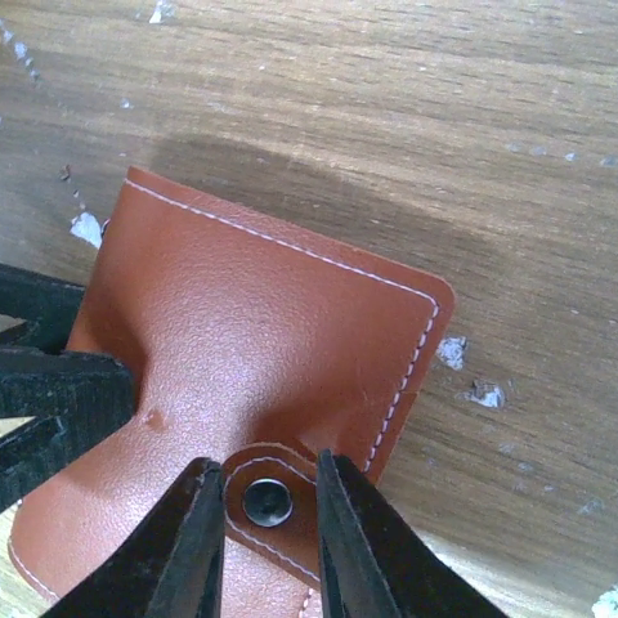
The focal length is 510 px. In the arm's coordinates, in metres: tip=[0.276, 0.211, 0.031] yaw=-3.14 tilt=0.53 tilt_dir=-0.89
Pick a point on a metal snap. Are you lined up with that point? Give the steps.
Metal snap: at (268, 498)
Spot straight below the gripper: (271, 484)
Offset right in the picture ~ 0.002 m
Offset up in the picture ~ -0.001 m
Picture right, in the arm's axes = (cos(yaw), sin(yaw)) = (cos(-3.14), sin(-3.14)) = (-1.000, -0.002)
Picture up, in the arm's axes = (-sin(yaw), cos(yaw)) = (0.002, -1.000)
Move = offset right * picture right + offset up * picture up = 0.002 * (-1.000, -0.002) + (-0.001) * (0.002, -1.000) = (-0.002, 0.001) m
New position = tip + move = (0.276, 0.211) + (-0.002, 0.001) = (0.274, 0.212) m
Length of the move = sqrt((-0.002)**2 + 0.001**2) = 0.002 m
Lined up (within 0.02 m)? 0.002 < 0.02, so yes
